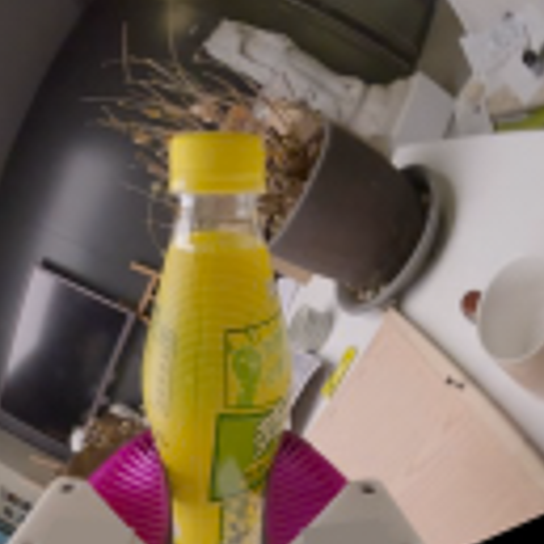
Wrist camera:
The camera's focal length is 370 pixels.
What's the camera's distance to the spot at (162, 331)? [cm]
Estimated at 10.6 cm.

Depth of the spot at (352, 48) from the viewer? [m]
It's roughly 2.714 m from the lens.

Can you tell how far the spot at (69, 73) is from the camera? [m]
2.246 m.

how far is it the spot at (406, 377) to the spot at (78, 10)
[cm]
Around 323.2 cm.

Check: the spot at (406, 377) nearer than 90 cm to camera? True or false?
True.

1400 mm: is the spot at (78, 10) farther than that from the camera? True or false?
True.

